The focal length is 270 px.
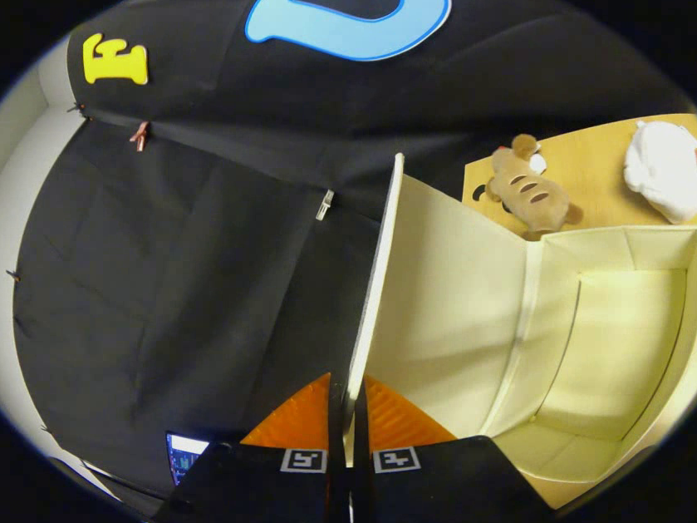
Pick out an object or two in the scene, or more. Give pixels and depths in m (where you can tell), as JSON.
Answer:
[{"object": "storage box", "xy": [691, 313]}, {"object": "lid", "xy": [384, 288]}, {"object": "wooden table", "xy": [599, 171]}, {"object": "lit screen", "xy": [184, 452]}, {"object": "brown plush toy", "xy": [528, 192], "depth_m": 0.386}]

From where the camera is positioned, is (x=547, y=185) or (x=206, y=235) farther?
(x=206, y=235)

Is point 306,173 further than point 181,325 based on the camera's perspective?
Yes

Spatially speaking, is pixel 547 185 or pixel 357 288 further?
pixel 357 288

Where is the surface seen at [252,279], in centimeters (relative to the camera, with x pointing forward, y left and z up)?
(76.6, 28.3, -6.1)

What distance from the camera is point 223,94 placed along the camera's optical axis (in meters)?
0.54

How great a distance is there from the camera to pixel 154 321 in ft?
2.13

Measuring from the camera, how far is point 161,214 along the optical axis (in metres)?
0.71

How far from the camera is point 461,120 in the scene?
1.686 feet

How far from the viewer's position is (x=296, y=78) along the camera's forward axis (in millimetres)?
469

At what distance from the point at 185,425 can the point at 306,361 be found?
0.50m

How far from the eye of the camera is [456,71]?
1.181 ft

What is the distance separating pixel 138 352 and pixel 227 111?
0.87 meters

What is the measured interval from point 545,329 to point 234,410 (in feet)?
2.77

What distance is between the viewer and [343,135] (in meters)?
0.69

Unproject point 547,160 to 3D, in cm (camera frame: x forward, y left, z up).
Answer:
(40.8, -40.6, 23.9)

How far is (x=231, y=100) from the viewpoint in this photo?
563mm

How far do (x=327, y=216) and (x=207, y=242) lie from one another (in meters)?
0.39
